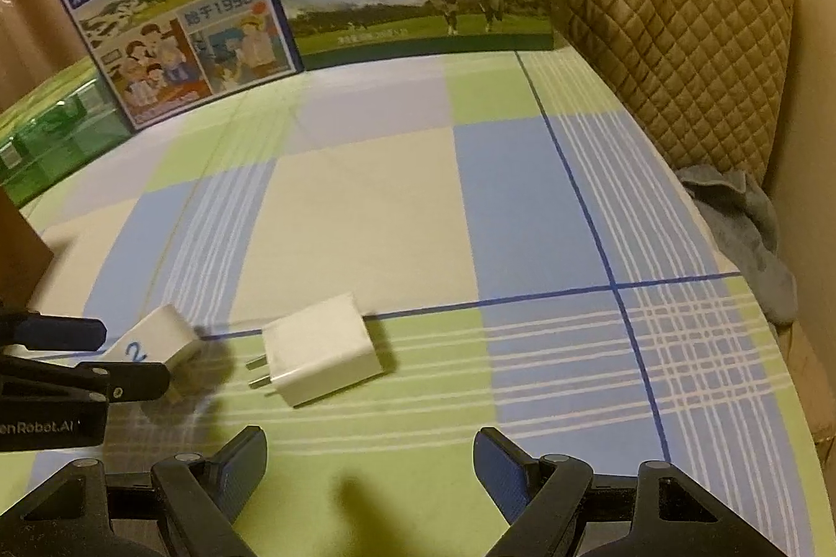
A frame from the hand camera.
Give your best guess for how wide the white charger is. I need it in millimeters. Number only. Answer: 51
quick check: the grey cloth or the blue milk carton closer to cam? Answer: blue milk carton
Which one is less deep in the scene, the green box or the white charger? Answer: white charger
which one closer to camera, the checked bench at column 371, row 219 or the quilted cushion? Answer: checked bench
